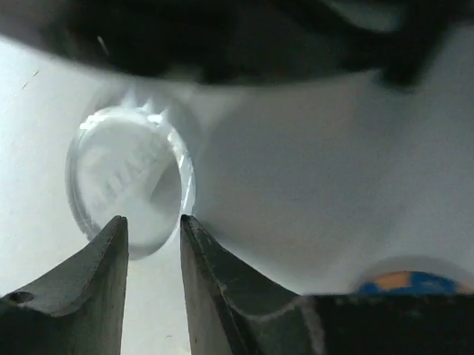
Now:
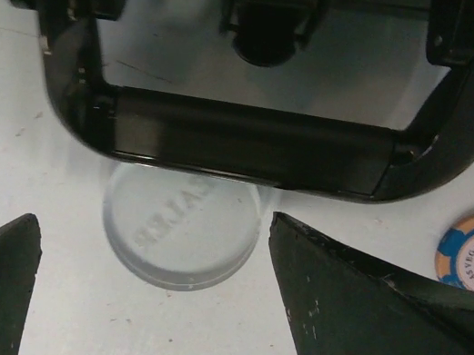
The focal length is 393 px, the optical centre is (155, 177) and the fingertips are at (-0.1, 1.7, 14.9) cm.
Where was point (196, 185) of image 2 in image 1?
[138, 157]
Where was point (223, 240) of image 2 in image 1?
[152, 218]
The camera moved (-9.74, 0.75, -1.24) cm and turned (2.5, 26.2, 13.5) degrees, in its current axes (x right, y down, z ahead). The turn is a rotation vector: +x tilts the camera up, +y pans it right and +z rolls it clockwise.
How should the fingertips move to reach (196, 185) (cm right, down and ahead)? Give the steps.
Same point in image 1: (138, 157)
Lens distortion: small
Corrected for the turn = (138, 157) rotated by (-2.5, -26.2, -13.5) degrees = (-61, 201)
Parallax in x = -61 - 196 = -257 px
Pixels from centre = -61 - 155 = -216 px
Depth = (focal length · move right - pixels from centre · move ahead) / parallax = (393 · (-9.74) - (-216) · (-1.24)) / (-257) = (-3827.82 - 267.84) / (-257) = -4095.66 / (-257) = 15.9 cm
Right of the camera = (x - centre x) · depth / focal length = (196 - 155) · 15.9 / 393 = 1.7 cm
Down from the camera = (y - centre y) · depth / focal length = (185 - 177) · 15.9 / 393 = 0.3 cm
Offset = (right, down, depth) - fingertips = (1.7, 0.3, 15.9) - (-0.1, 1.7, 14.9) = (1.8, -1.4, 1.0) cm
Between the fingers? no
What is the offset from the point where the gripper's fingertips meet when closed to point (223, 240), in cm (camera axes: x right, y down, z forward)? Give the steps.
Same point in image 1: (152, 218)
Lens distortion: small
Corrected for the turn = (152, 218) rotated by (-2.5, -26.2, -13.5) degrees = (-27, 264)
Parallax in x = -27 - 223 = -250 px
Pixels from centre = -27 - 155 = -182 px
Depth = (focal length · move right - pixels from centre · move ahead) / parallax = (393 · (-9.74) - (-182) · (-1.24)) / (-250) = (-3827.82 - 225.68) / (-250) = -4053.5 / (-250) = 16.2 cm
Right of the camera = (x - centre x) · depth / focal length = (223 - 155) · 16.2 / 393 = 2.8 cm
Down from the camera = (y - centre y) · depth / focal length = (240 - 177) · 16.2 / 393 = 2.6 cm
Offset = (right, down, depth) - fingertips = (2.8, 2.6, 16.2) - (-0.1, 1.7, 14.9) = (2.9, 0.9, 1.3) cm
Between the fingers? maybe
